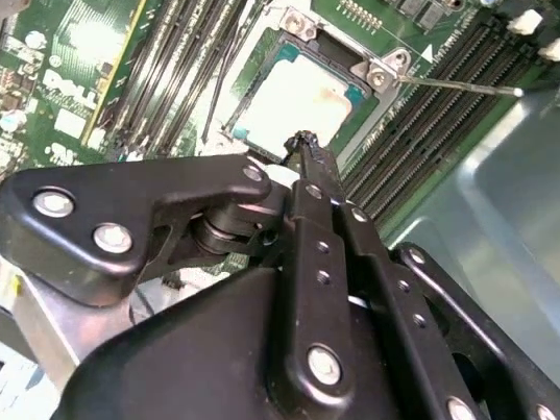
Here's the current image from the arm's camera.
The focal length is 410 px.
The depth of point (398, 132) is 21.1cm.
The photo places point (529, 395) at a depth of 8.9cm.
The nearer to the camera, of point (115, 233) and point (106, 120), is point (115, 233).
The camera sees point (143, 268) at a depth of 7.4cm.
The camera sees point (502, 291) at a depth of 16.7cm.
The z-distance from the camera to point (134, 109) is 20.2cm.
